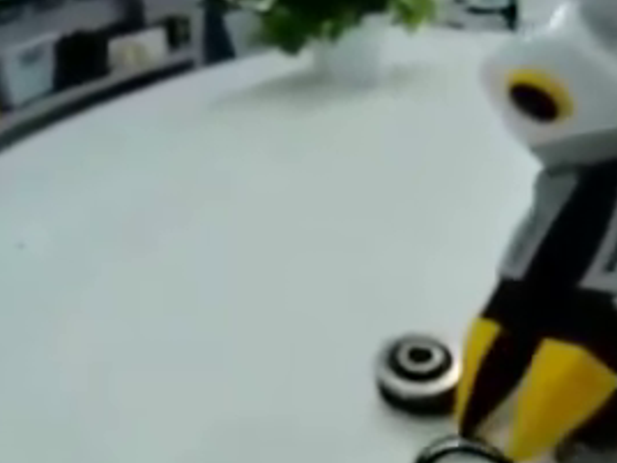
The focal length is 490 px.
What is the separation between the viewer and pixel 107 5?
2.48 metres

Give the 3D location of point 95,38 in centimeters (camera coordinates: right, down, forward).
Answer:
(-107.9, -93.8, 209.8)

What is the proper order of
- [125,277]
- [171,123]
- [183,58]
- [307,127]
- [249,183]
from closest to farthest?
[125,277]
[249,183]
[307,127]
[171,123]
[183,58]

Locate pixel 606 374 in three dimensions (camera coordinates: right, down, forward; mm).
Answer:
(100, 48, 138)

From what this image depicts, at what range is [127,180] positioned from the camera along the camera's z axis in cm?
55.4

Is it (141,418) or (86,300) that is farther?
(86,300)

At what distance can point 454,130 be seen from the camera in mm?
567

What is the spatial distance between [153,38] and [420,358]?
264.4cm

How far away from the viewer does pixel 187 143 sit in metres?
0.65

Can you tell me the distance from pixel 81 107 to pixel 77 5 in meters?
0.58

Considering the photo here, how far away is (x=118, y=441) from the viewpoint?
21.9 centimetres

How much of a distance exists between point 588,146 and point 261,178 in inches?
14.00

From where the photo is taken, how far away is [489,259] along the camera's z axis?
1.020 ft

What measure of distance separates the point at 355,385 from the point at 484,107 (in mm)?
548

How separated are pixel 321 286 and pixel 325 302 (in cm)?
1.8

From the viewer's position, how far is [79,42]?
2086 mm

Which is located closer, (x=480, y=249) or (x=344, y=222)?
(x=480, y=249)

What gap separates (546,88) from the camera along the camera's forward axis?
165 millimetres

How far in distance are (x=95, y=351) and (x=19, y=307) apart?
0.12 m

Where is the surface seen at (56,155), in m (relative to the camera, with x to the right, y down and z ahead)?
(-0.441, -0.139, 0.760)

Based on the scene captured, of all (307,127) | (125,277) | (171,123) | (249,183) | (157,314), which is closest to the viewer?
(157,314)

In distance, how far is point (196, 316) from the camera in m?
0.30

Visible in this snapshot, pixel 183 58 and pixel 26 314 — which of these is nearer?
pixel 26 314
